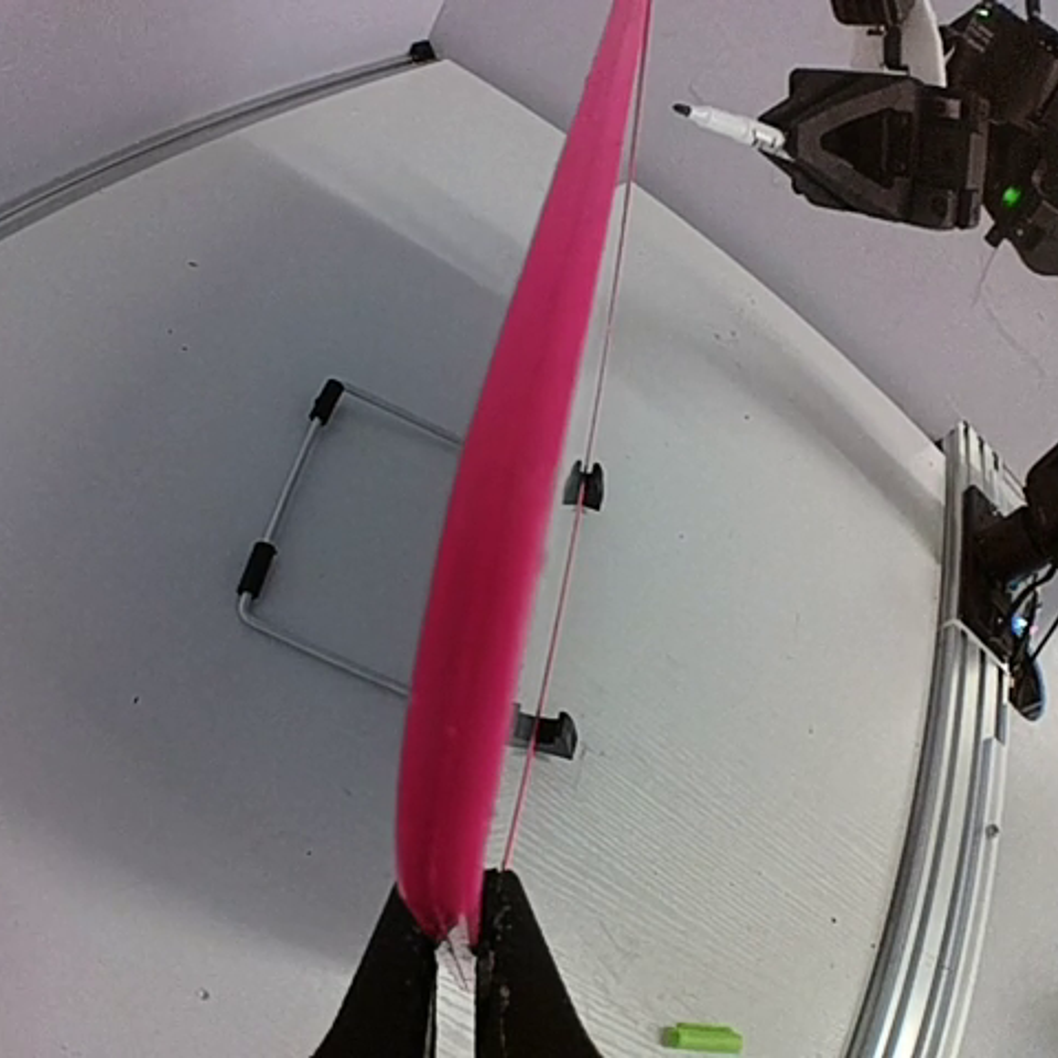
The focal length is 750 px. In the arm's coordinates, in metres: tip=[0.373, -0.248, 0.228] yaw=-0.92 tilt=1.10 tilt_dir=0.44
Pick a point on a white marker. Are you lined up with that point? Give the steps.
White marker: at (735, 126)
Going straight down, the gripper lands at: (262, 940)
Error right in the image ≈ 0.091 m
Error up in the image ≈ 0.237 m
Image right, in the arm's axes = (cos(yaw), sin(yaw)) = (cos(-0.92), sin(-0.92)) = (0.606, -0.796)
Image up, in the arm's axes = (-sin(yaw), cos(yaw)) = (0.796, 0.606)
Move = error right × image right + error up × image up = 0.091 × (0.606, -0.796) + 0.237 × (0.796, 0.606) = (0.244, 0.071) m
Goal = tip + move = (0.373, -0.248) + (0.244, 0.071) = (0.617, -0.177) m
Length of the move = √(0.244² + 0.071²) = 0.254 m
Lined up (within 0.02 m)? 0.254 ≥ 0.02, so no
